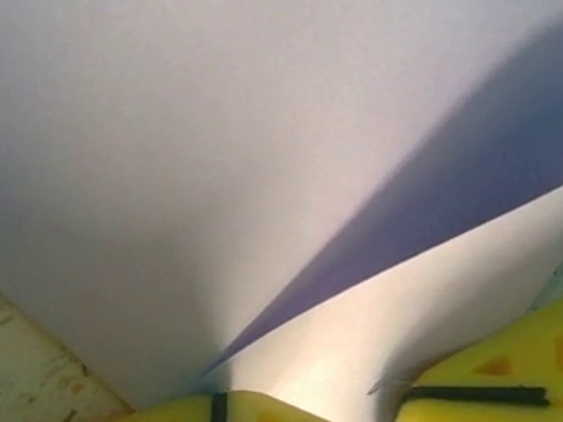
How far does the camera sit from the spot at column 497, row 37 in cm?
9.7 cm
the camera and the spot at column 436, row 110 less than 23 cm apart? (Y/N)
Y
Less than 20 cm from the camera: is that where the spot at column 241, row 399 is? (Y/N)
Y
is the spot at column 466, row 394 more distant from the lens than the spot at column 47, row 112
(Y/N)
Y
